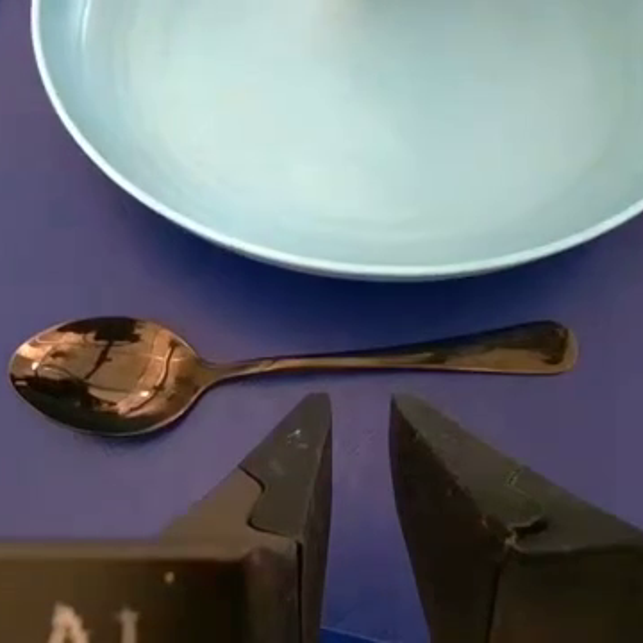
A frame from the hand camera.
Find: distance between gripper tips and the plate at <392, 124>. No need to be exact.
15 cm
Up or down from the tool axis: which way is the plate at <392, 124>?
up
